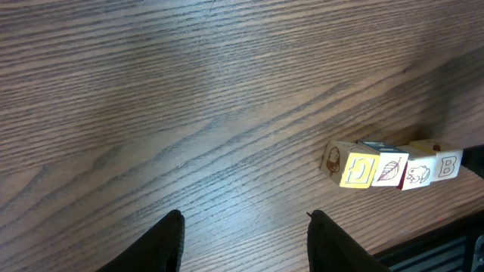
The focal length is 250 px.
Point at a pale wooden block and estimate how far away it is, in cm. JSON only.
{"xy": [448, 153], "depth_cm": 21.4}
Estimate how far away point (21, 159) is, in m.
0.16
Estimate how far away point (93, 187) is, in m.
0.18
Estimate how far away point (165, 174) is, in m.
0.19
